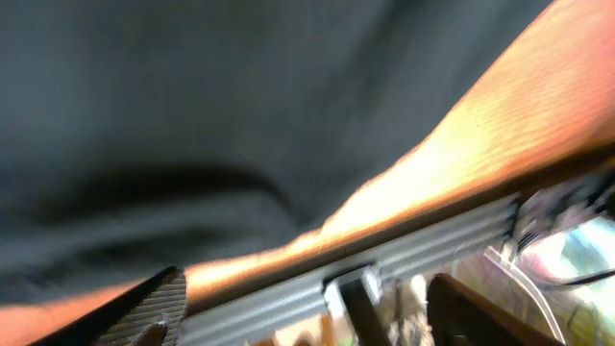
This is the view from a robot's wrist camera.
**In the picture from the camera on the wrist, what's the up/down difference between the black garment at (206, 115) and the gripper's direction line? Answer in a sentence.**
Aligning the fingers with the black garment at (206, 115), as seen in the wrist camera, takes a vertical move of 2.6 centimetres up.

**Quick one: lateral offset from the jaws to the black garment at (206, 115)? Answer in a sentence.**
To be in line with the black garment at (206, 115), the fingertips should slide 5.5 centimetres to the left.

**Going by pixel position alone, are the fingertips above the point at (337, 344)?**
Yes.

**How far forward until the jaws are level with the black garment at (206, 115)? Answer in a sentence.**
The remaining forward travel before the fingers are even with the black garment at (206, 115) is 9.6 centimetres.

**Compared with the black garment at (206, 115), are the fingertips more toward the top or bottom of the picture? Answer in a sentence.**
The fingertips are nearer the bottom of the picture than the black garment at (206, 115).

